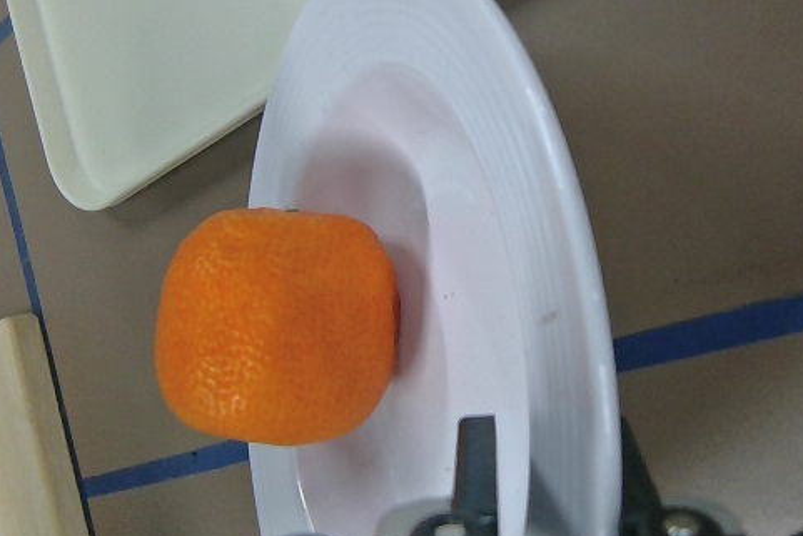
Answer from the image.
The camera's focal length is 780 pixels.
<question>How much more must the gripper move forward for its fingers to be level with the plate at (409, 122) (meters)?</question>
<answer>0.046</answer>
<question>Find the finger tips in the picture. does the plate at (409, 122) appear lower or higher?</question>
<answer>higher</answer>
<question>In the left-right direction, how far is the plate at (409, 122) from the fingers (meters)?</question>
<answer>0.030 to the left</answer>
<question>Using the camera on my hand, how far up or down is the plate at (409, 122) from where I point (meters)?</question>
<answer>0.069 up</answer>
